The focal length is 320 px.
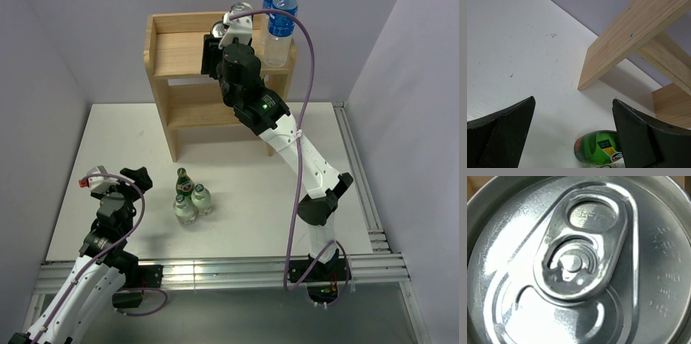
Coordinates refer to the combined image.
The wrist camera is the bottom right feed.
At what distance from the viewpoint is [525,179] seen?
0.103m

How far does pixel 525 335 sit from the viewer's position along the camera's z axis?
0.276 feet

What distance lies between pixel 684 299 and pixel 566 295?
0.031 metres

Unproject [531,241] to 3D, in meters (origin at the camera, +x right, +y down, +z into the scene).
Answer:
(-0.013, -0.005, 0.094)

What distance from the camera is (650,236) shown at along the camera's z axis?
0.089m

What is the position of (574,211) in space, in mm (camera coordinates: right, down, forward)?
(-1, -14, 94)

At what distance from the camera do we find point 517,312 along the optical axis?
0.087 m

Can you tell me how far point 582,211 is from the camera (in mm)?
94

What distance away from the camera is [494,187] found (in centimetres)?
10.3

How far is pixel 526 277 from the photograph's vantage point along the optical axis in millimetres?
89

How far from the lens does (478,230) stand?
102mm

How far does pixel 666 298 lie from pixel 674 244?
0.016 m

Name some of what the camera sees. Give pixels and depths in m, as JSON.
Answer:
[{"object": "silver-topped can", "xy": [579, 279], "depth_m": 0.084}]

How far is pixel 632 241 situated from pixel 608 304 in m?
0.019

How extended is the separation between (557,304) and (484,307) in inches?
0.86
